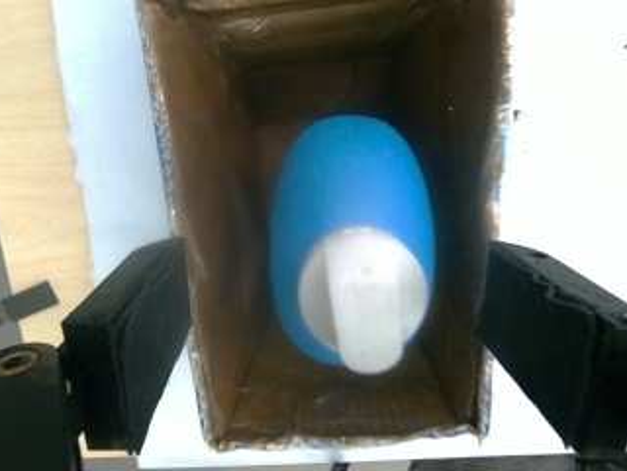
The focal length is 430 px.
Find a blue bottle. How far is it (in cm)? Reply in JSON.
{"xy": [351, 224], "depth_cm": 11.9}
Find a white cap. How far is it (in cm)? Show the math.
Location: (363, 285)
Opposite edges: (314, 248), (408, 336)
Apparent span = √((408 − 314)² + (336 − 248)²) = 129 px
Physical span ≈ 3.5 cm
Depth = focal length × physical span ÷ apparent span = 430 × 3.5 ÷ 129 = 11.7 cm
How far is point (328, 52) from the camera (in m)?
0.239
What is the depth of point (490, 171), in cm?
12.6
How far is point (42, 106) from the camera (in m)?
0.306
